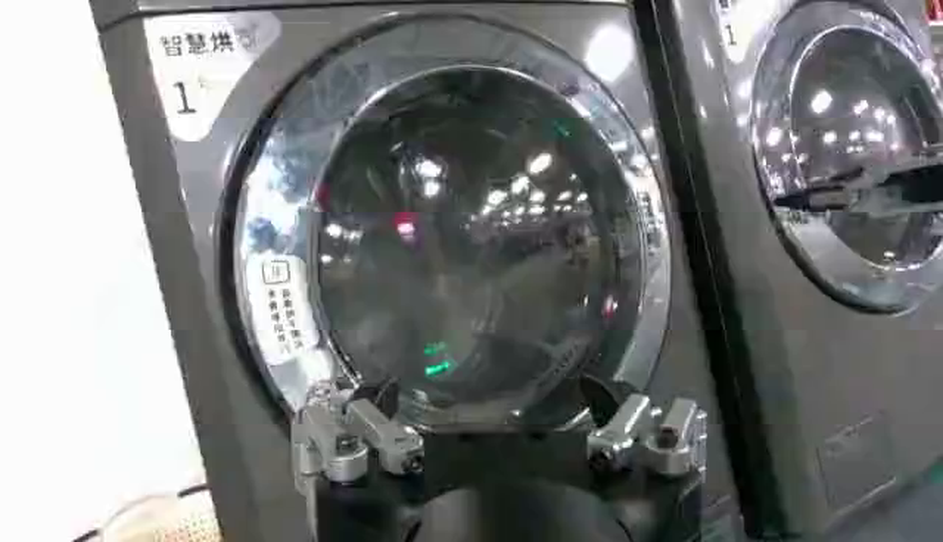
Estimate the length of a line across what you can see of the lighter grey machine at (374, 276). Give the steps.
True span ≈ 65.2 cm
Opposite edges: (169, 319), (673, 215)
Span in pixels = √((673 - 169)² + (319 - 215)²) = 515 px
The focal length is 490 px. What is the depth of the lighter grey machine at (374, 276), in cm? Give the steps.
Depth = focal length × true span / span in pixels = 490 × 65.2 / 515 = 62.0 cm
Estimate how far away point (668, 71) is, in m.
0.782
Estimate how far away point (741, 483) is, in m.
0.760
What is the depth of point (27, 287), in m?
1.000
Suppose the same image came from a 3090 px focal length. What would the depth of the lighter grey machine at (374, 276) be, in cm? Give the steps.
Depth = focal length × true span / span in pixels = 3090 × 65.2 / 515 = 391.2 cm
